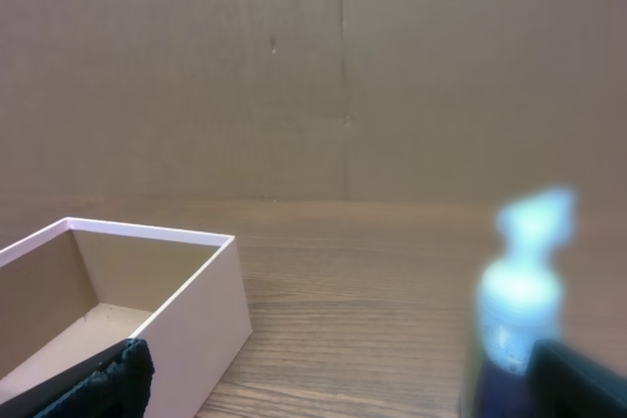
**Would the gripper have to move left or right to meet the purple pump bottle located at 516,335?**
right

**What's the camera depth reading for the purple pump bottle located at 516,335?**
around 7.9 inches

